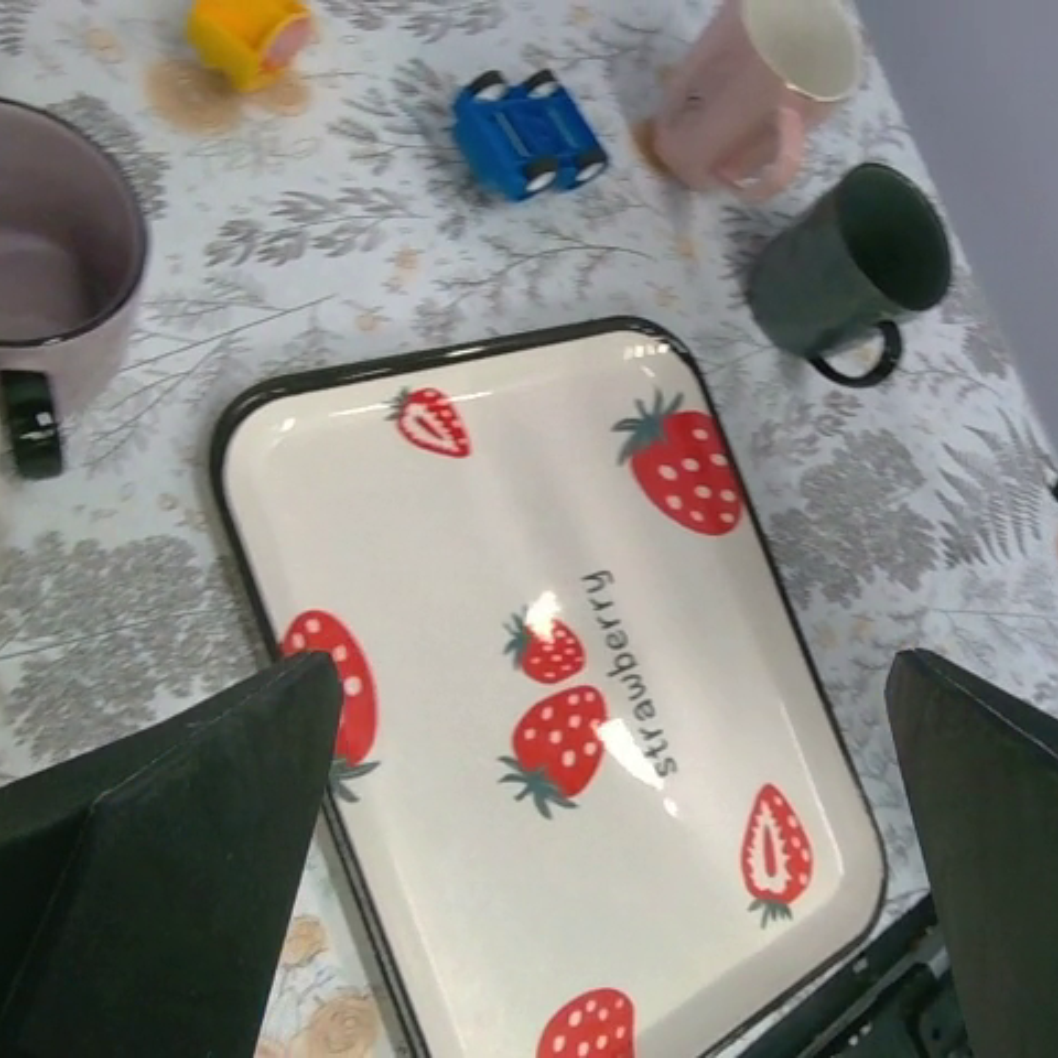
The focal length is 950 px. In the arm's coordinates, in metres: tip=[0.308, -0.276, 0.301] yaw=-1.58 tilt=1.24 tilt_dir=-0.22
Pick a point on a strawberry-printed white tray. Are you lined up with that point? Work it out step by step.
Strawberry-printed white tray: at (605, 836)
Where the gripper would land if lowered vertically: (267, 766)
Error right in the image: about 0.155 m
Error up in the image: about -0.028 m
Image right, in the arm's axes = (cos(yaw), sin(yaw)) = (cos(-1.58), sin(-1.58)) = (-0.009, -1.000)
Image up, in the arm's axes = (-sin(yaw), cos(yaw)) = (1.000, -0.009)
Move = error right * image right + error up * image up = 0.155 * (-0.009, -1.000) + (-0.028) * (1.000, -0.009) = (-0.029, -0.155) m
New position = tip + move = (0.308, -0.276) + (-0.029, -0.155) = (0.279, -0.431) m
Length of the move = sqrt((-0.029)^2 + (-0.155)^2) = 0.158 m
Lined up (within 0.02 m)? 0.158 >= 0.02, so no
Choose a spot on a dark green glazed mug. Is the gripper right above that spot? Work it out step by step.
Dark green glazed mug: at (851, 274)
Where the gripper would land if lowered vertically: (267, 766)
Error right in the image: about 0.254 m
Error up in the image: about 0.260 m
Image right, in the arm's axes = (cos(yaw), sin(yaw)) = (cos(-1.58), sin(-1.58)) = (-0.009, -1.000)
Image up, in the arm's axes = (-sin(yaw), cos(yaw)) = (1.000, -0.009)
Move = error right * image right + error up * image up = 0.254 * (-0.009, -1.000) + 0.260 * (1.000, -0.009) = (0.258, -0.256) m
New position = tip + move = (0.308, -0.276) + (0.258, -0.256) = (0.566, -0.532) m
Length of the move = sqrt(0.258^2 + (-0.256)^2) = 0.363 m
Lined up (within 0.02 m)? 0.363 >= 0.02, so no
